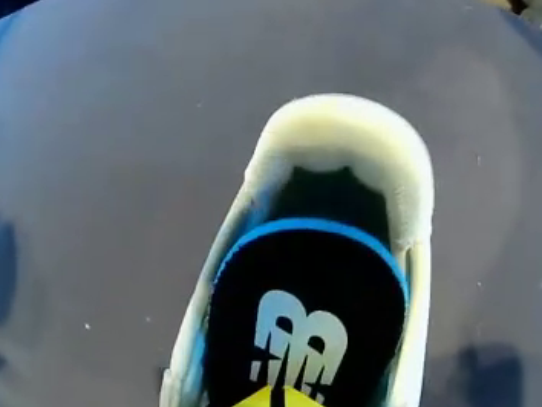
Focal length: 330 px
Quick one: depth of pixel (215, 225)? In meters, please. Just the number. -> 0.189
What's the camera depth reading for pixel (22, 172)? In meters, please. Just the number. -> 0.228
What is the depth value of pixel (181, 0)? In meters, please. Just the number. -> 0.272
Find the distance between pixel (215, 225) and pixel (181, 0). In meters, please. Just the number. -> 0.243
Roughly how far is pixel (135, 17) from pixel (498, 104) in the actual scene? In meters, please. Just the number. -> 0.338
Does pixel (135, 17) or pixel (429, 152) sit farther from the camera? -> pixel (135, 17)
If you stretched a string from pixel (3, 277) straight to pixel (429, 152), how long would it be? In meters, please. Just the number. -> 0.337
